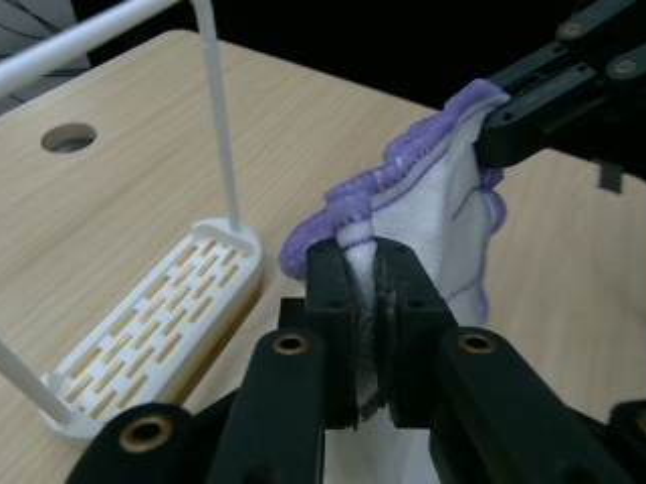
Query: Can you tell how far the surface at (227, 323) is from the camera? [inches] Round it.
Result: approximately 11 inches
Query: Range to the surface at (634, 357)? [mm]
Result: approximately 296 millimetres
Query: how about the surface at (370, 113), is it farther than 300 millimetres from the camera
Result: yes
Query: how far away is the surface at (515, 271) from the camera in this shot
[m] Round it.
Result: approximately 0.34 metres
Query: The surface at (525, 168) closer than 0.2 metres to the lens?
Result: no
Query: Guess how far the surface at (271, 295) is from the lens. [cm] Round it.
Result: approximately 31 centimetres
